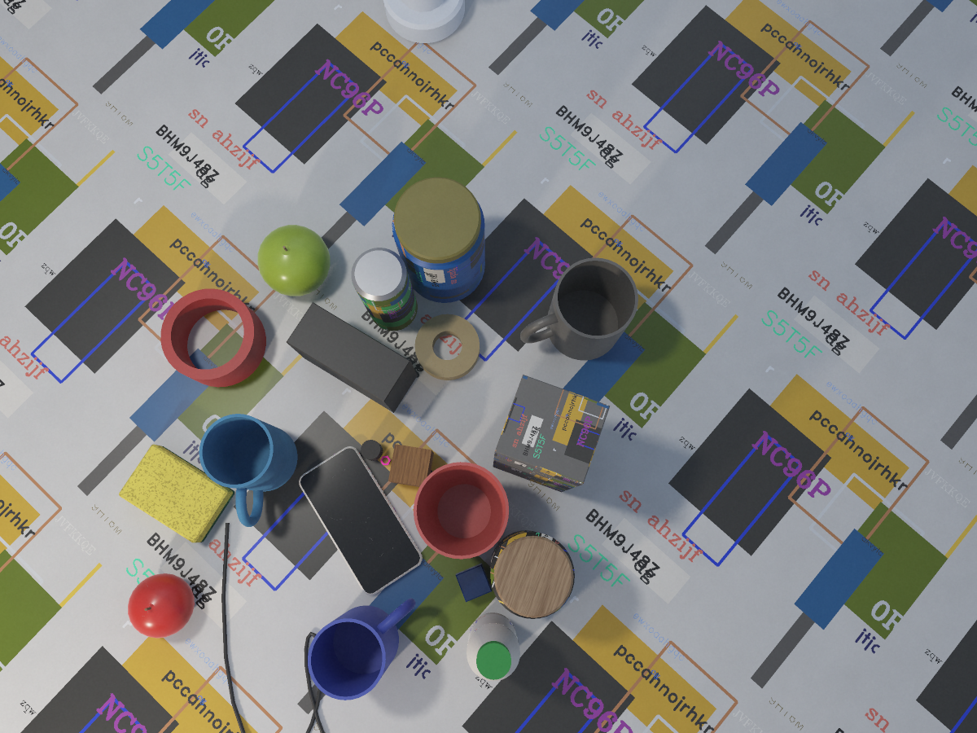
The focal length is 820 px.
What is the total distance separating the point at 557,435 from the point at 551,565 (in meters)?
0.122

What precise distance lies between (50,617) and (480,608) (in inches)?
17.52

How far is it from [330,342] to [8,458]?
1.255ft

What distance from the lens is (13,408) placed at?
89.1cm

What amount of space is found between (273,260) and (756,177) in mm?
548

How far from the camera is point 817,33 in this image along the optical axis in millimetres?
974

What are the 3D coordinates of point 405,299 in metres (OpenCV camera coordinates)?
(-0.082, -0.067, 0.819)

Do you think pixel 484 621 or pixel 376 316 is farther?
pixel 376 316

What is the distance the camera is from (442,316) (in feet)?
2.923

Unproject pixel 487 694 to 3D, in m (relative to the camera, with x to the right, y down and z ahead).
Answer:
(-0.001, 0.334, 0.838)

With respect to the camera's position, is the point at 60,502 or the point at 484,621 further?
the point at 60,502

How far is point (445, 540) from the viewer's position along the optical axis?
2.689ft

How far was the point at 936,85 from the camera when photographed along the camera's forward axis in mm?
963

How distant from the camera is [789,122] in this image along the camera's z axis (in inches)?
37.54

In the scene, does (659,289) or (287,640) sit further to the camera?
(659,289)

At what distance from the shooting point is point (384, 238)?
0.927 meters

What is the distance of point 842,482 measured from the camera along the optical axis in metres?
0.878

